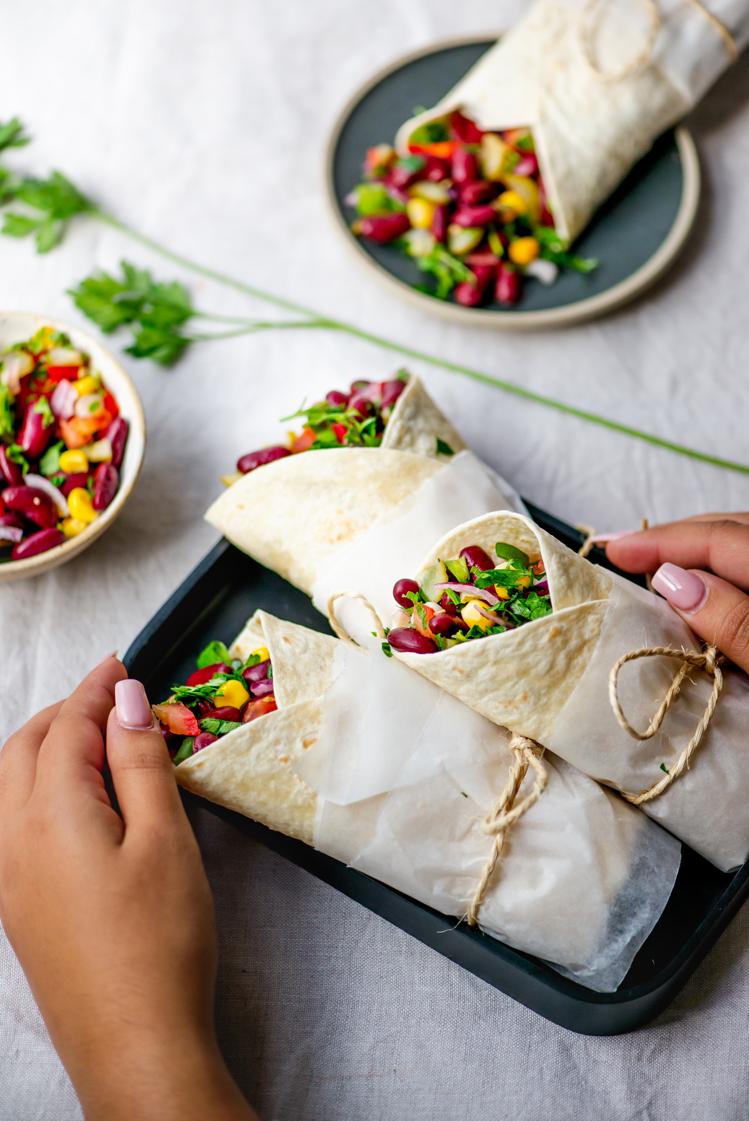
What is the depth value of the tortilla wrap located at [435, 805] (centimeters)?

33 cm

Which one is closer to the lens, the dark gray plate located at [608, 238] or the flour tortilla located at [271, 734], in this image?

the flour tortilla

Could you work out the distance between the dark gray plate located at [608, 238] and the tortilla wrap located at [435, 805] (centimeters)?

29 cm

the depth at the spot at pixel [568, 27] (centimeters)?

48 cm

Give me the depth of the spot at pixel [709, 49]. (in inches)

19 in

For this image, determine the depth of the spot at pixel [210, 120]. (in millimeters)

545 mm

